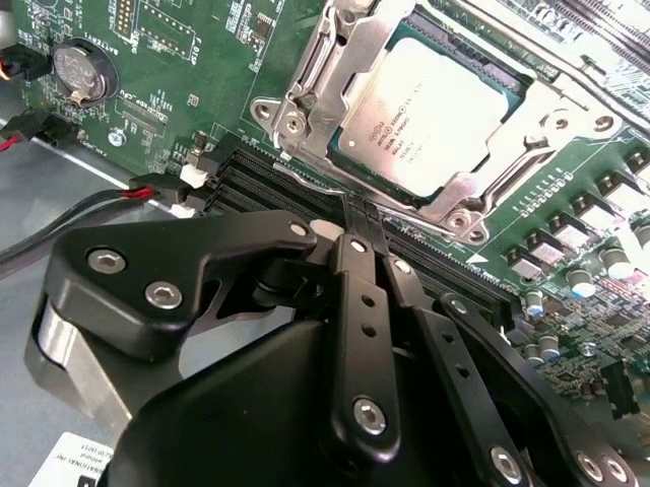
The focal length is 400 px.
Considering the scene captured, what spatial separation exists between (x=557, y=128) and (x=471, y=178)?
0.093 ft

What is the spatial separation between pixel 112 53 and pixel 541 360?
0.220 metres

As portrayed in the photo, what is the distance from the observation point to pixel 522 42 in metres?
0.109

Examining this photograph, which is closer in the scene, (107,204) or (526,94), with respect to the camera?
(526,94)

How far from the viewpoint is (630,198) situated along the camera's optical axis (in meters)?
0.125

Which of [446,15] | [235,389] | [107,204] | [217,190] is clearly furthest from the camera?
[217,190]

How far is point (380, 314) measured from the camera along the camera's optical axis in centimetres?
9.1

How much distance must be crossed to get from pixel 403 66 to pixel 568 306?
12.6 cm

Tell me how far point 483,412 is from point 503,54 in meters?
0.095

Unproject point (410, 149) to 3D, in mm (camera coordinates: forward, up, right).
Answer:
(131, 30, 28)

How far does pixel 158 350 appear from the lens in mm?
69

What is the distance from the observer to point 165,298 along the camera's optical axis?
2.78 inches

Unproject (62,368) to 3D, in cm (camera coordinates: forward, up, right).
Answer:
(7.5, -2.4, -4.9)

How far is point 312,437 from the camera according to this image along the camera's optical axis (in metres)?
0.063

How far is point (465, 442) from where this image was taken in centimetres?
6.7

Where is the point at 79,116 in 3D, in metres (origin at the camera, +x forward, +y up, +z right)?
(0.167, 0.053, -0.103)

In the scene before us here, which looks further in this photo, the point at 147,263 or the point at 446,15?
the point at 446,15

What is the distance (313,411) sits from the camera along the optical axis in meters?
0.068

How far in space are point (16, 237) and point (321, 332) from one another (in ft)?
0.437

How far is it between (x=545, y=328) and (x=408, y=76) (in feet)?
0.437

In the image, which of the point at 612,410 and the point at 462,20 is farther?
the point at 612,410

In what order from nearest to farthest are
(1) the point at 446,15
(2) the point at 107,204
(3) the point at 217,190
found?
1. (1) the point at 446,15
2. (2) the point at 107,204
3. (3) the point at 217,190

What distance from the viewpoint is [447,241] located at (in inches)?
6.38
